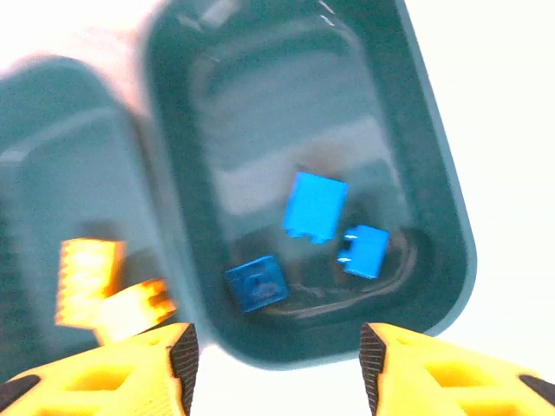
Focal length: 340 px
Treating the image as a 2D array with row 0 at the bottom, is the blue lego @ (316, 198) in a higher-numbered row than the blue brick @ (257, 282)?
[1] yes [2] no
1
Compared with the blue brick @ (257, 282), does the blue lego @ (316, 198) have more room between it and the photo's bottom edge?
[1] yes [2] no
1
